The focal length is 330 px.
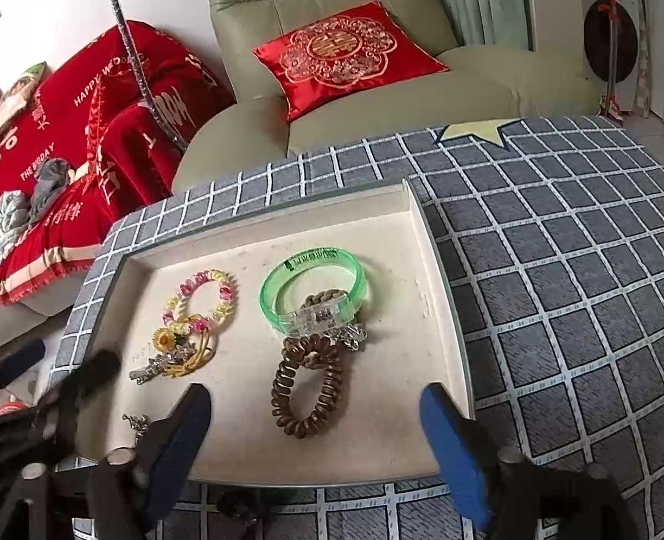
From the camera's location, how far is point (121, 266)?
0.299 meters

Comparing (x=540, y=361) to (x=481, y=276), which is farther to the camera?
(x=481, y=276)

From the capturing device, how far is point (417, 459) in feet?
0.511

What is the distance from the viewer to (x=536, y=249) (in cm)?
22.2

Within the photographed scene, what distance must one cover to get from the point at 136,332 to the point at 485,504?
30.7 cm

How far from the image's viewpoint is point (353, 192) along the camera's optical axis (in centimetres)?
26.6

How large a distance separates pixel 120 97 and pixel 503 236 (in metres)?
1.058

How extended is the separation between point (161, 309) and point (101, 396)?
0.332ft

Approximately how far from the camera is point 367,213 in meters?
0.280

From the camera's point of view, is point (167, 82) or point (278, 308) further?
point (167, 82)

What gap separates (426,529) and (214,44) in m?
1.699

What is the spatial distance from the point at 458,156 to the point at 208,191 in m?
0.301

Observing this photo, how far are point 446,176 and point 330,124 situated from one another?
0.421 m

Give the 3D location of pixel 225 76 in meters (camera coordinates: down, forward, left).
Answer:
(-0.915, 1.317, 0.477)

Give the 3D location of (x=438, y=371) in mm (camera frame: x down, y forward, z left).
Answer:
(59, 186, -64)

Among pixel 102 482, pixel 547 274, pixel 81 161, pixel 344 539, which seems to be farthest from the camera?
pixel 81 161

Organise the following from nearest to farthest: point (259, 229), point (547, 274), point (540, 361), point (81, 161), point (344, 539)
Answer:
point (344, 539)
point (540, 361)
point (547, 274)
point (259, 229)
point (81, 161)

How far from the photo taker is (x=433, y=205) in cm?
27.6

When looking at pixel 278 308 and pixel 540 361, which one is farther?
pixel 278 308

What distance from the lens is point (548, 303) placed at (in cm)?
19.3

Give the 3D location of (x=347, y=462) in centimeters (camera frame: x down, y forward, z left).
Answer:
(10.6, 16.4, -1.0)

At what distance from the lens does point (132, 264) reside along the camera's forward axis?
31.1cm

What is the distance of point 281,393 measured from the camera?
185 millimetres
